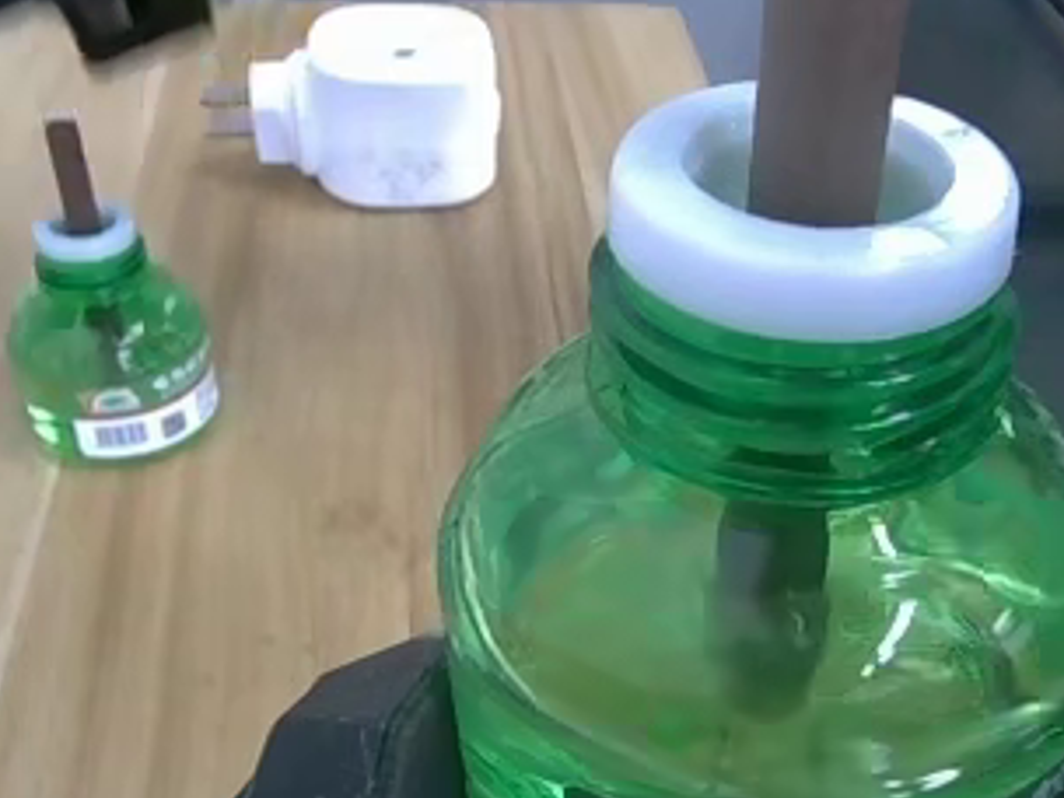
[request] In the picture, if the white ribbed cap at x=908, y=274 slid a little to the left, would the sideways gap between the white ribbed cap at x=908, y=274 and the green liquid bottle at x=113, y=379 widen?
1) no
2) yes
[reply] 1
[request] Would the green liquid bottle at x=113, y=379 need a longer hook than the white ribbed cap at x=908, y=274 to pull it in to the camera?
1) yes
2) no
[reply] 1
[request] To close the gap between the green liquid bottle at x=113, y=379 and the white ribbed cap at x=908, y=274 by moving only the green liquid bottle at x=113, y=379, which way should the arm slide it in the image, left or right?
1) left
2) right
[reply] 2
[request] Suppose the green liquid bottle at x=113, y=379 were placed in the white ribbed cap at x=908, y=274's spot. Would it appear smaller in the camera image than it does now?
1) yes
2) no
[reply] 2
